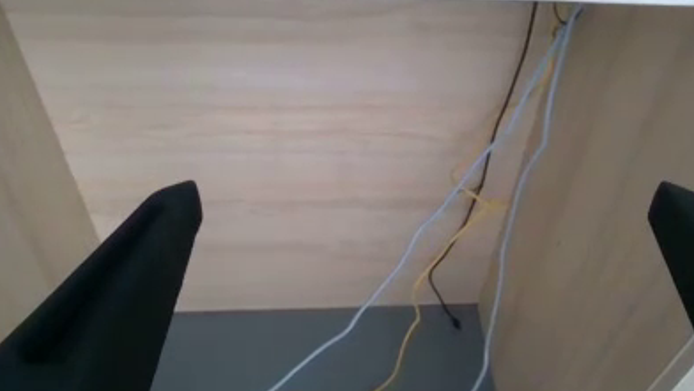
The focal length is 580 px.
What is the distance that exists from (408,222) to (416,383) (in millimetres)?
314

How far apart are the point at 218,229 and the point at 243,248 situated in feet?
0.205

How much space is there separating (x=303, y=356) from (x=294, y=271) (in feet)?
0.537

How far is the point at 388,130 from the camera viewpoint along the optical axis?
87.3cm

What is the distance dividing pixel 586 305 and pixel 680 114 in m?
0.287

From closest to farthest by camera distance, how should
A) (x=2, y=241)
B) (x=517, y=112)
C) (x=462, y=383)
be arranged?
1. (x=2, y=241)
2. (x=517, y=112)
3. (x=462, y=383)

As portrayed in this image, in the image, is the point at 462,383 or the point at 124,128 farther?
the point at 462,383

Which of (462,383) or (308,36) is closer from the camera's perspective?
(308,36)

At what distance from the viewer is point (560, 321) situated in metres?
0.792

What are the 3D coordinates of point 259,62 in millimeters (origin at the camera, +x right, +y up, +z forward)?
(-117, 173, 795)

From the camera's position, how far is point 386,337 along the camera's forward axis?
3.708 ft

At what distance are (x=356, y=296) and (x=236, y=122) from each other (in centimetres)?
46.7

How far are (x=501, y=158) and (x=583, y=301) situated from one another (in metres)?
0.271

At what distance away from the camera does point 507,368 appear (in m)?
0.998

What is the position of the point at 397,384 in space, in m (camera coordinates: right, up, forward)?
(0.094, -0.361, 1.070)

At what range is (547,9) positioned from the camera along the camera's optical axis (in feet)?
2.408

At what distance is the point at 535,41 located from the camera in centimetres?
76.1

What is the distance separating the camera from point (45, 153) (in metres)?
0.837

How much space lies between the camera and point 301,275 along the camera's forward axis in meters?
1.115

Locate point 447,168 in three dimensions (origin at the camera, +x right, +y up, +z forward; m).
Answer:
(0.160, 0.038, 0.926)

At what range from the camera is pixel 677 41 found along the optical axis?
52.9 cm

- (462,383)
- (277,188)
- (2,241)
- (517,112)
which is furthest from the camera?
(462,383)

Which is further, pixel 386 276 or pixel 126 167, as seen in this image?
pixel 386 276
